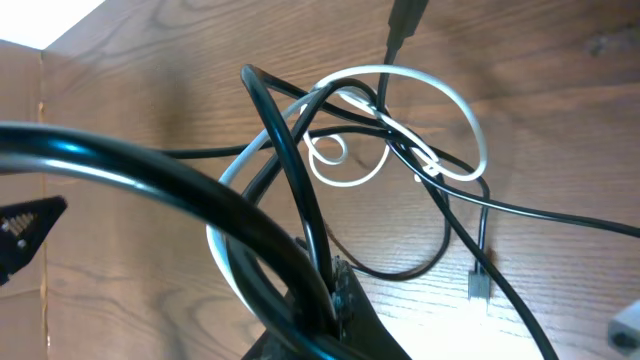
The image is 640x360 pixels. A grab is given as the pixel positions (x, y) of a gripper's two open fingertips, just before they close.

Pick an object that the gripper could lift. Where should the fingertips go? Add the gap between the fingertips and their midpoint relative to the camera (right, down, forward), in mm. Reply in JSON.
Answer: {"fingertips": [[384, 69], [386, 180]], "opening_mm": 70, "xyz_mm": [44, -34, 207]}

